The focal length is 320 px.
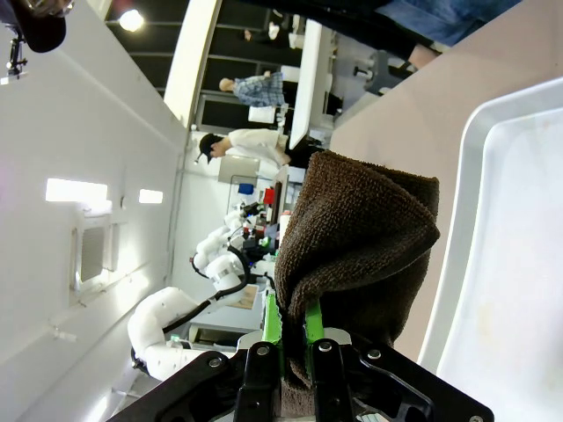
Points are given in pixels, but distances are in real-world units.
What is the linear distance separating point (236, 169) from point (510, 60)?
16.711ft

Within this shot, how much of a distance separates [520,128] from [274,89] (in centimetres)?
387.6

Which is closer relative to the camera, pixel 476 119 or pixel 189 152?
pixel 476 119

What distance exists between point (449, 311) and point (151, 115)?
13.198 ft

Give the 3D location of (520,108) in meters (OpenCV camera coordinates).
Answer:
(0.235, -0.107, 0.242)

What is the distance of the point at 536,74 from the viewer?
8.78 inches

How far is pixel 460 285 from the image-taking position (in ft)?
1.062

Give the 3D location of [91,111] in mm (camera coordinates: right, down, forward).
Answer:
(-1635, -907, 2315)

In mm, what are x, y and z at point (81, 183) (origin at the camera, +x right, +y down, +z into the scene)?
(-1710, -288, 2366)

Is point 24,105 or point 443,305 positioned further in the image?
point 24,105

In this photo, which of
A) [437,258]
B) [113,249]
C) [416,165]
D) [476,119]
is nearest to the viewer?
[476,119]

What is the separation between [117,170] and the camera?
3021 mm

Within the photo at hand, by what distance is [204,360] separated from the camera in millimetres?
96

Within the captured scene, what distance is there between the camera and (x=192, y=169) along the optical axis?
5181mm

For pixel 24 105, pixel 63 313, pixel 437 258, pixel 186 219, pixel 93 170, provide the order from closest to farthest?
pixel 437 258
pixel 24 105
pixel 63 313
pixel 93 170
pixel 186 219

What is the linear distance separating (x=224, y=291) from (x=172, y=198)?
4.196 m

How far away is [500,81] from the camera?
281mm

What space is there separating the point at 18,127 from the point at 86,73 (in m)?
0.869

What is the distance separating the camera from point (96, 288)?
9.069ft

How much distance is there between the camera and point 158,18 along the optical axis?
13.792ft

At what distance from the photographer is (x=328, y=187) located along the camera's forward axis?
128 millimetres

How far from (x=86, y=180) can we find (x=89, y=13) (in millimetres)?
1432

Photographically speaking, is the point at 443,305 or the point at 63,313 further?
the point at 63,313
